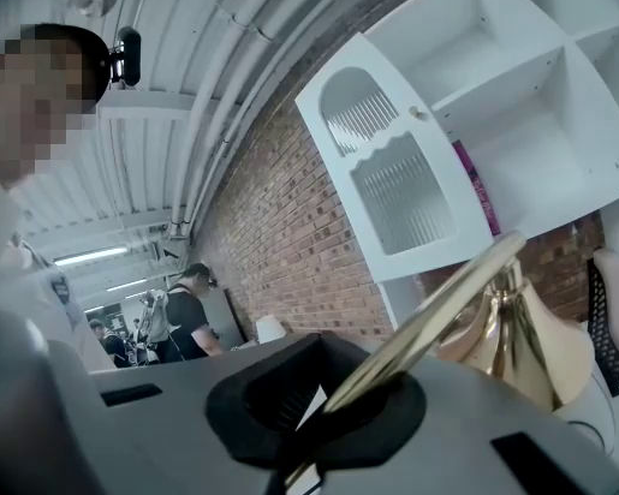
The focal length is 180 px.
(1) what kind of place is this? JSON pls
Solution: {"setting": "indoor workspace", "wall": "brick", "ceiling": "white, with exposed pipes"}
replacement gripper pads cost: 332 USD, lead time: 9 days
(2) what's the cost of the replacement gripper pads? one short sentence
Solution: The replacement gripper pads cost 332 USD.
(3) What depth does the camera see the spot at 290,213 at in centimetres? Round it.
Solution: 116 cm.
(4) The white cabinet at 404,177 is how far from the camera in centimetres? Round it.
Solution: Around 37 cm.
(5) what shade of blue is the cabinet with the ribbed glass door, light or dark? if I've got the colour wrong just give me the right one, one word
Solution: White
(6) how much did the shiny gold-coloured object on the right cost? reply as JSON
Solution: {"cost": null, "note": "can't tell from the photo"}
